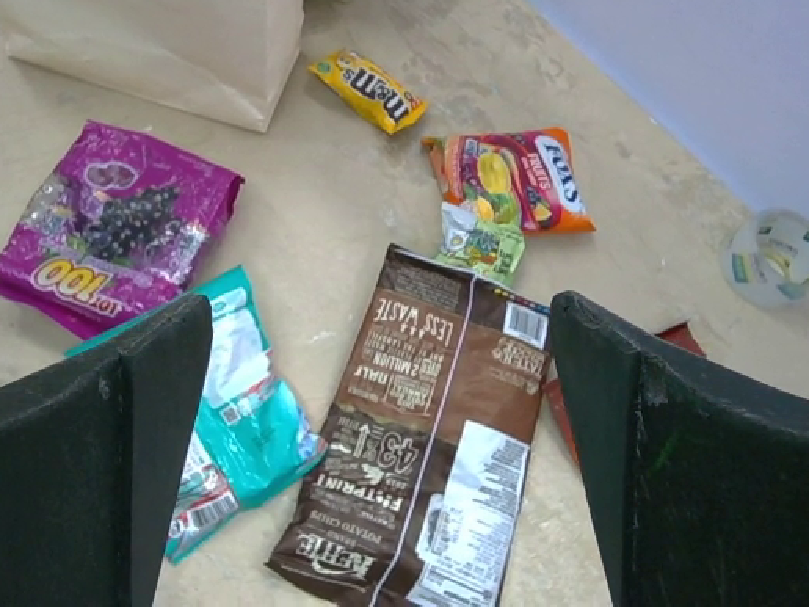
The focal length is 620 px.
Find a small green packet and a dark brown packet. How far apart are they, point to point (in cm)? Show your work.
Small green packet: at (485, 247), depth ≈ 55.1 cm
Dark brown packet: at (442, 380), depth ≈ 49.5 cm
Gap across the image ≈ 11.5 cm
Depth gap = 55.1 - 49.5 = 5.6 cm
Distance = √(gap across the image² + depth gap²) = √(11.5² + 5.6²) = 12.8 cm
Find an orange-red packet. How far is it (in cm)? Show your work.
Location: (516, 179)
Opposite edges: (443, 190), (574, 179)
Size in the image = √((574 - 443)² + (190 - 179)²) = 131 px
Actual size ≈ 13.0 cm
Distance = focal length × actual size / size in the image = 620 × 13.0 / 131 = 61.5 cm
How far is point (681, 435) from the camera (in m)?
0.085
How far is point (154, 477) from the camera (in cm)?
11.2
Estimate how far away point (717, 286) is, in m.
0.622
